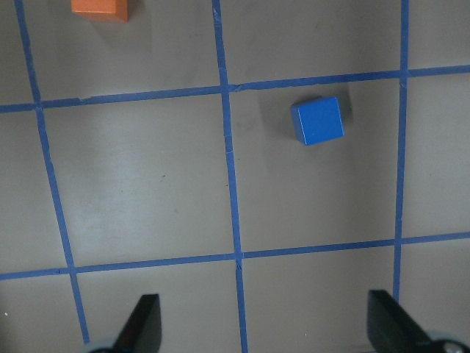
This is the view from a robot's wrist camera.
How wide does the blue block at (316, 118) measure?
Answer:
57 millimetres
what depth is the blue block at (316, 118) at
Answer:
409 millimetres
